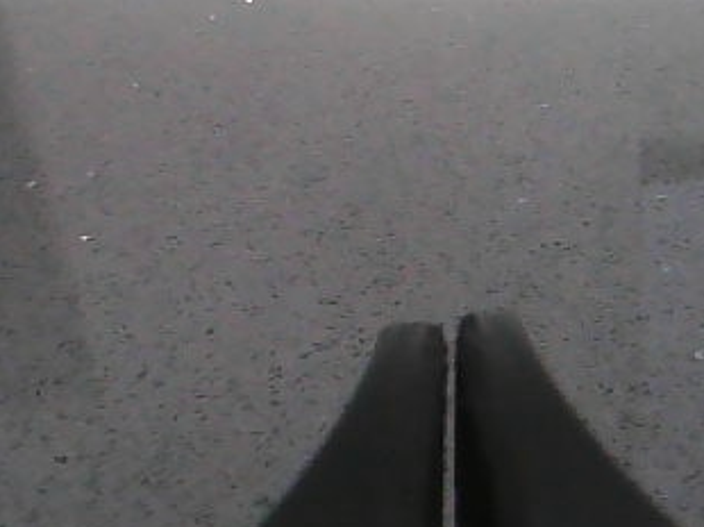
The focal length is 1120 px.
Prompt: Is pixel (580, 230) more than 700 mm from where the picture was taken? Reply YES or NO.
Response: NO

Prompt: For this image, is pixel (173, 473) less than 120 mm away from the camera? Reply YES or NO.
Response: NO

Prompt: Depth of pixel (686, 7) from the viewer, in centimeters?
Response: 62.8

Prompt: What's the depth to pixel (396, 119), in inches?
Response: 19.2

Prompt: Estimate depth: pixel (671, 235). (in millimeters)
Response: 390

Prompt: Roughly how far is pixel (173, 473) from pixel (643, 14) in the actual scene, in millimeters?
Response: 434

